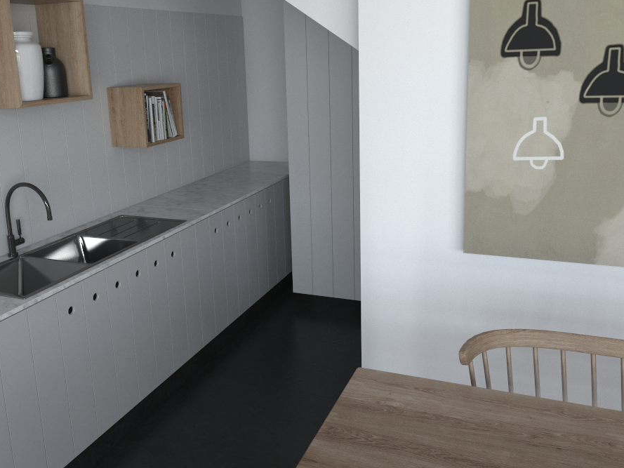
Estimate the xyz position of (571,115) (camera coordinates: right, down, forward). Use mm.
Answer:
(976, -448, 2344)

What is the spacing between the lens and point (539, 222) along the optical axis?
250 cm

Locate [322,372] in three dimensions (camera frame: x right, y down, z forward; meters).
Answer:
(0.06, 0.78, 3.60)

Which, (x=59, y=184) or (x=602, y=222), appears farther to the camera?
(x=59, y=184)

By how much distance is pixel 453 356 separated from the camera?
2.86 meters

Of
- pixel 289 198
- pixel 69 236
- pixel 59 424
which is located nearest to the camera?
pixel 59 424

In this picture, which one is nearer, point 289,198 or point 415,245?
point 415,245

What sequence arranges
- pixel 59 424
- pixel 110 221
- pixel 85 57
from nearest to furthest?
1. pixel 59 424
2. pixel 85 57
3. pixel 110 221

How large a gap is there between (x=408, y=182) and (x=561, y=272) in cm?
72

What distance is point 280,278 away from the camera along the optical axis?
15.3 feet

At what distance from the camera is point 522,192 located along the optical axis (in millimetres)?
2489

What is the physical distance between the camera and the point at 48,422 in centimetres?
254

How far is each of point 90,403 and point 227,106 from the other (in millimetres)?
2721

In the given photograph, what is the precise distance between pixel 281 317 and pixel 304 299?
0.35m

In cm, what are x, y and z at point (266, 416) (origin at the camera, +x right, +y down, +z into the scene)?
(-23, 92, 319)

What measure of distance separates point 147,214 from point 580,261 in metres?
2.31

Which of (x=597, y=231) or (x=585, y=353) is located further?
(x=585, y=353)

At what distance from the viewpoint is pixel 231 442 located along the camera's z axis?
3.00 meters

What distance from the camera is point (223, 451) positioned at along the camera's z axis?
2931mm

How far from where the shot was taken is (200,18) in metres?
4.35

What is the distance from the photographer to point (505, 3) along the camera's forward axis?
7.58ft

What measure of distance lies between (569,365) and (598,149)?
928mm

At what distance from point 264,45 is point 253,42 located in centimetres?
10
